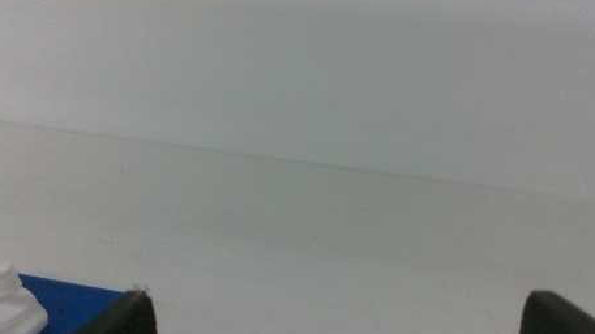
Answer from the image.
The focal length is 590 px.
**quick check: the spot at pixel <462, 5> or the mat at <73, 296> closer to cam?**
The mat at <73, 296>.

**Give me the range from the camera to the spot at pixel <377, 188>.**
62.1 centimetres.

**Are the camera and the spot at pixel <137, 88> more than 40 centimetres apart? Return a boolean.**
True

